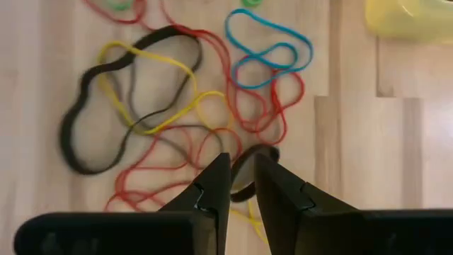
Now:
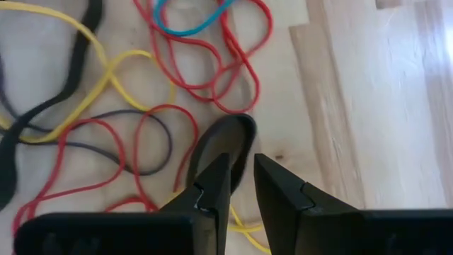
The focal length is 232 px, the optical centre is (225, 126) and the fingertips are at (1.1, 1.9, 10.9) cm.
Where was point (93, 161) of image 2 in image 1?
[172, 152]
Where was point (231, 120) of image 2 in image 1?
[264, 148]
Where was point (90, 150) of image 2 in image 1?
[171, 146]
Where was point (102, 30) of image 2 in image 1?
[198, 73]
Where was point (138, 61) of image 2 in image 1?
[214, 97]
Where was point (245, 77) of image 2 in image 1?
[279, 122]
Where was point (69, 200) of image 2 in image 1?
[149, 173]
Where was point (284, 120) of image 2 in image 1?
[298, 156]
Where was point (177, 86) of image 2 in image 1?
[234, 118]
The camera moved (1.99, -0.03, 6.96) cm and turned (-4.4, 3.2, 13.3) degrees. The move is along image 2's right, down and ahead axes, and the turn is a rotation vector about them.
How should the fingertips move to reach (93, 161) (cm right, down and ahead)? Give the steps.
Same point in image 1: (172, 152)
Lens distortion: small
Corrected for the turn = (172, 152) rotated by (4.4, -3.2, -13.3) degrees = (164, 148)
Shift in x = 164 - 93 = 71 px
Pixels from centre = 164 - 225 = -61 px
Depth = (focal length * move right - pixels from centre * move ahead) / shift = (232 * 1.99 - (-61) * 6.96) / 71 = (461.68 - (-424.56)) / 71 = 886.24 / 71 = 12.5 cm
Right of the camera = (x - centre x) * depth / focal length = (93 - 225) * 12.5 / 232 = -7.1 cm
Down from the camera = (y - centre y) * depth / focal length = (161 - 126) * 12.5 / 232 = 1.9 cm
Offset = (right, down, depth) - fingertips = (-7.1, 1.9, 12.5) - (1.1, 1.9, 10.9) = (-8.2, 0.0, 1.6) cm
Between the fingers? no
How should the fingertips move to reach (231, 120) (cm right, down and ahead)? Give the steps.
Same point in image 1: (264, 148)
Lens distortion: small
Corrected for the turn = (264, 148) rotated by (4.4, -3.2, -13.3) degrees = (253, 122)
Shift in x = 253 - 231 = 22 px
Pixels from centre = 253 - 225 = 28 px
Depth = (focal length * move right - pixels from centre * move ahead) / shift = (232 * 1.99 - 28 * 6.96) / 22 = (461.68 - 194.88) / 22 = 266.8 / 22 = 12.1 cm
Right of the camera = (x - centre x) * depth / focal length = (231 - 225) * 12.1 / 232 = 0.3 cm
Down from the camera = (y - centre y) * depth / focal length = (120 - 126) * 12.1 / 232 = -0.3 cm
Offset = (right, down, depth) - fingertips = (0.3, -0.3, 12.1) - (1.1, 1.9, 10.9) = (-0.8, -2.2, 1.2) cm
Between the fingers? no
